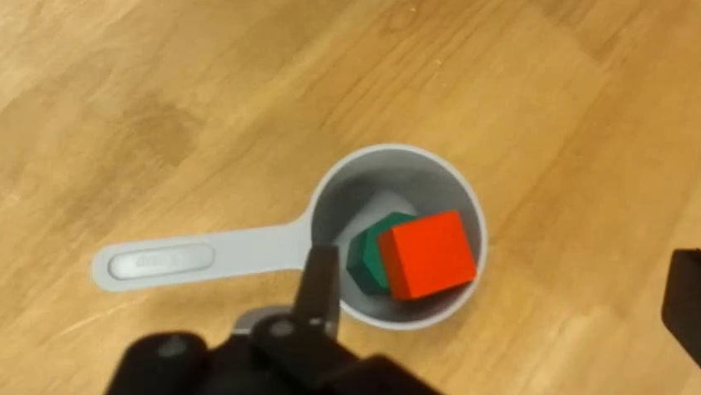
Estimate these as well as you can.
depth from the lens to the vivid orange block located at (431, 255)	11 in
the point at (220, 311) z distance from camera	12 in
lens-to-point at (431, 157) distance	11 in
